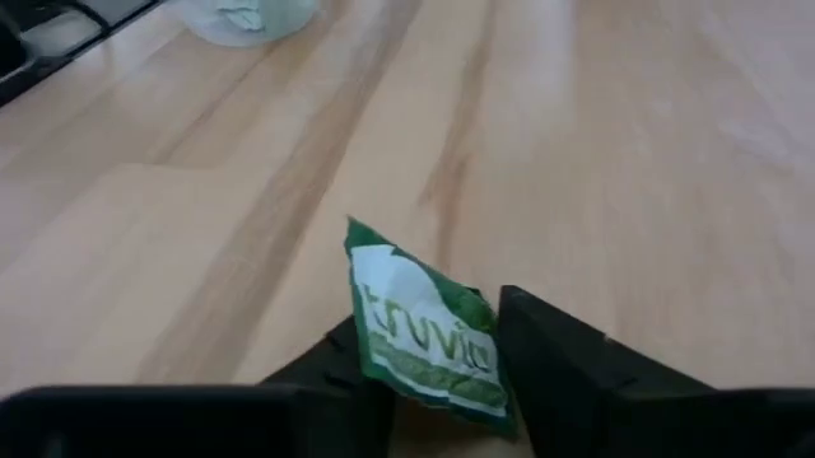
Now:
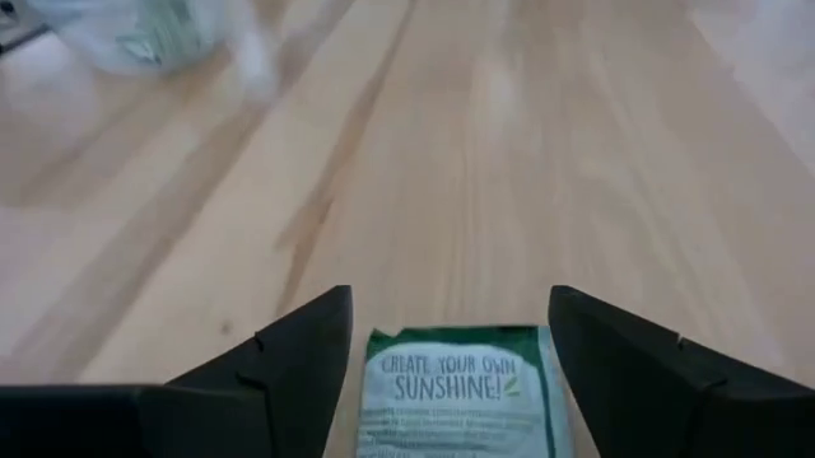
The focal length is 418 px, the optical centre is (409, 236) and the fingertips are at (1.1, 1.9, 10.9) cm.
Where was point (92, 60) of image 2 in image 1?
[197, 31]
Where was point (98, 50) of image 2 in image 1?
[203, 21]
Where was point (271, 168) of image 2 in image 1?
[396, 129]
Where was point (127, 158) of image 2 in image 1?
[245, 124]
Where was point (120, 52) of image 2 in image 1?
[224, 23]
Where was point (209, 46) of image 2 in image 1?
[309, 14]
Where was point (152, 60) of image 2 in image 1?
[255, 30]
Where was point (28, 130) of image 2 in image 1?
[144, 102]
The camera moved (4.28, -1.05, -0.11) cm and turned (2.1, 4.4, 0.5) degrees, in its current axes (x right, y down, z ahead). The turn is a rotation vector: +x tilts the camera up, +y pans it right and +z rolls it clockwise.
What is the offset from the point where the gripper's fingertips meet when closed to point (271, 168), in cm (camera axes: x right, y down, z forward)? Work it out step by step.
In image 1: (396, 129)
Lens distortion: small
Corrected for the turn = (396, 129) rotated by (-2.1, -4.4, -0.5) degrees = (363, 145)
Disparity in x = 363 - 271 = 92 px
Pixels from centre = 363 - 409 = -46 px
Depth = (focal length * move right - pixels from centre * move ahead) / disparity = (418 * 4.28 - (-46) * (-0.11)) / 92 = (1789.04 - 5.06) / 92 = 1783.98 / 92 = 19.4 cm
Right of the camera = (x - centre x) * depth / focal length = (271 - 409) * 19.4 / 418 = -6.4 cm
Down from the camera = (y - centre y) * depth / focal length = (168 - 236) * 19.4 / 418 = -3.2 cm
Offset = (right, down, depth) - fingertips = (-6.4, -3.2, 19.4) - (1.1, 1.9, 10.9) = (-7.5, -5.1, 8.5) cm
Is that point where the fingertips would close? no
